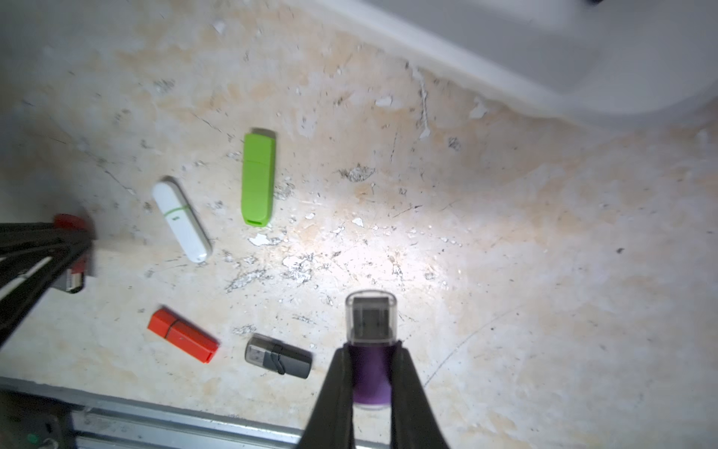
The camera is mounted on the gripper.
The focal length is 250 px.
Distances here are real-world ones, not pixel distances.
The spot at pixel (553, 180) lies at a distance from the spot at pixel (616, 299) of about 3.8 inches.
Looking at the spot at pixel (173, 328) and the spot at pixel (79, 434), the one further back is the spot at pixel (79, 434).
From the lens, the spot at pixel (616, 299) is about 7.1 inches away.
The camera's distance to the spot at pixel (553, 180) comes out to 6.4 inches.
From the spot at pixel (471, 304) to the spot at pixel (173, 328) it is 9.3 inches.
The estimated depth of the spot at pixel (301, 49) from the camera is 6.1 inches.
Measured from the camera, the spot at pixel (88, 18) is 6.3 inches away.
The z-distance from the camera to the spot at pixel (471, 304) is 7.4 inches.
